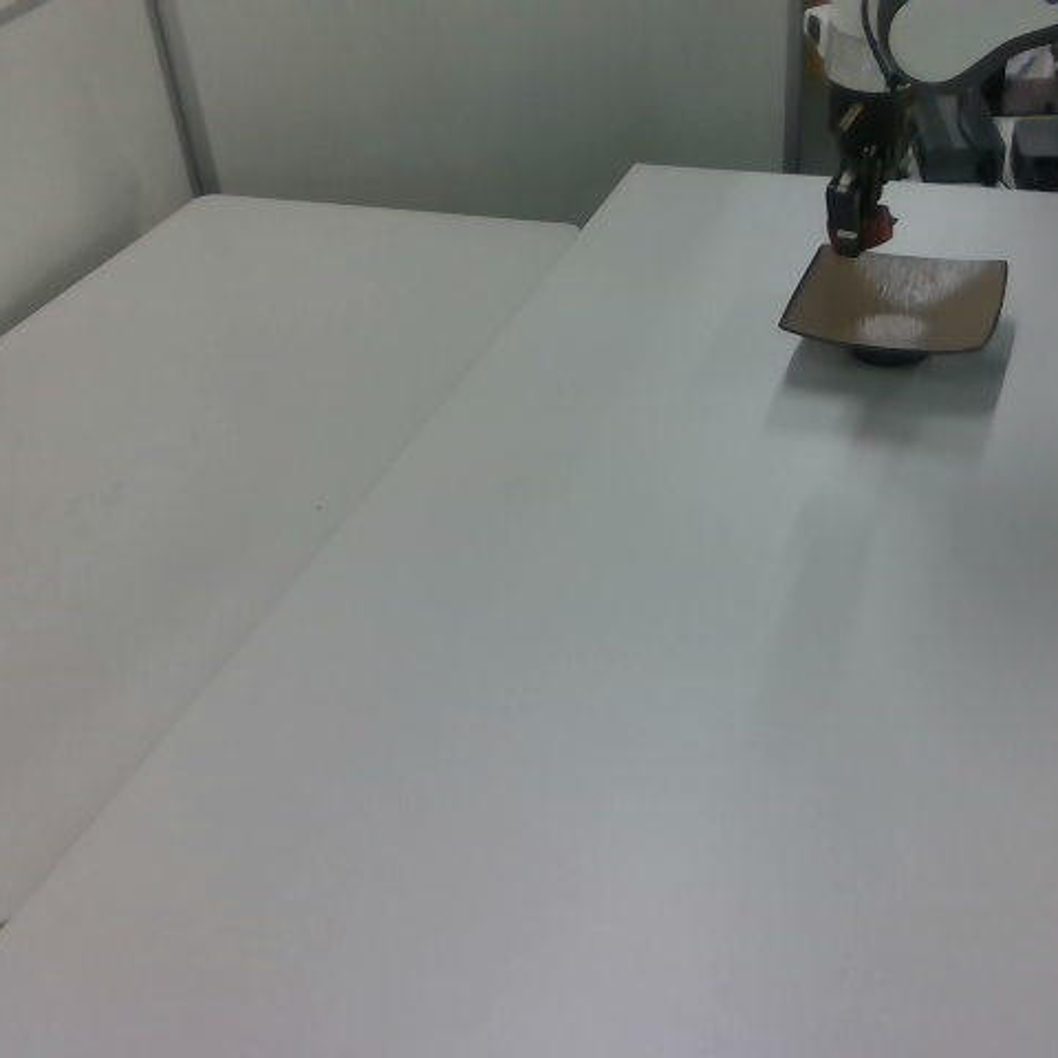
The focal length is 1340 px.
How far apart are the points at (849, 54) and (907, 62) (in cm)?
13.1
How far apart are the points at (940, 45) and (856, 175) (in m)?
0.225
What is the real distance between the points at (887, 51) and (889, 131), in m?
0.165
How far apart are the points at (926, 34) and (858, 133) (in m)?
0.198
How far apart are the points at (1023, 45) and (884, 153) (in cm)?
26.9
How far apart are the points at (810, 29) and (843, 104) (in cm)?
8.8
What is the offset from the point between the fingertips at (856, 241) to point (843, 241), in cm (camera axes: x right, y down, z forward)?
-2.0, 0.7, -3.1
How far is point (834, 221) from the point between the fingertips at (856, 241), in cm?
7.4
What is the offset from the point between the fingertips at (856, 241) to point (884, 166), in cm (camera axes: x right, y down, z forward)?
1.3, -5.7, -6.1
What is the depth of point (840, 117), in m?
1.193
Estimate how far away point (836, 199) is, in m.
1.217
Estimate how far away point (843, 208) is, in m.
1.227
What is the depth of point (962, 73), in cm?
100.7
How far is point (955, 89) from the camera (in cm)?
102.5
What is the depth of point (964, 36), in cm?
98.4
